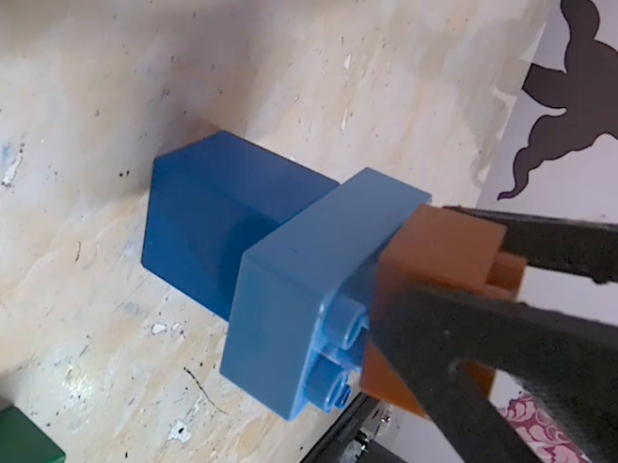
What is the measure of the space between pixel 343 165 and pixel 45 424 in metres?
0.17

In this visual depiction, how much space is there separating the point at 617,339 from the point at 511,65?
0.48m

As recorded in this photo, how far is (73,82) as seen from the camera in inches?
4.72

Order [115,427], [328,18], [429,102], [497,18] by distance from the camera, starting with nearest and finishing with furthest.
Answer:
[115,427]
[328,18]
[429,102]
[497,18]

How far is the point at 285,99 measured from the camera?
0.21m

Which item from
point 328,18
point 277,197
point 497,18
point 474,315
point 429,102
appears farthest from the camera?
point 497,18

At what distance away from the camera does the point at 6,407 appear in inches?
5.60

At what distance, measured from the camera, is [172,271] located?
164 mm

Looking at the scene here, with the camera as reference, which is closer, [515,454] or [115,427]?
[515,454]

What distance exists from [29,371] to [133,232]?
0.137ft

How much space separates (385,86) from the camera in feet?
0.97

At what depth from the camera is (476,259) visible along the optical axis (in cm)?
13.9

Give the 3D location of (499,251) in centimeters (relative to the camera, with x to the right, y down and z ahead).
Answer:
(3.8, 0.3, 14.5)

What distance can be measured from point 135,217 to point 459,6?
25.0cm

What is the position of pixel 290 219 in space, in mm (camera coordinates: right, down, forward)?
(-5, -3, 148)

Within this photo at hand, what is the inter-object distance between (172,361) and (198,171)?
8.2 centimetres

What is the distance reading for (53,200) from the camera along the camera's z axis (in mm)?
128

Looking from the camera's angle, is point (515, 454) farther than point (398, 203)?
No

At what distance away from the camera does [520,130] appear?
737 mm

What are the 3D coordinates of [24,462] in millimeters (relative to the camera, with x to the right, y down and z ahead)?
(-61, 47, 130)

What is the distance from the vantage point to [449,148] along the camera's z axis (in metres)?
0.48

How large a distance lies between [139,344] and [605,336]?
12.1cm

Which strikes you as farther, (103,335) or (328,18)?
(328,18)
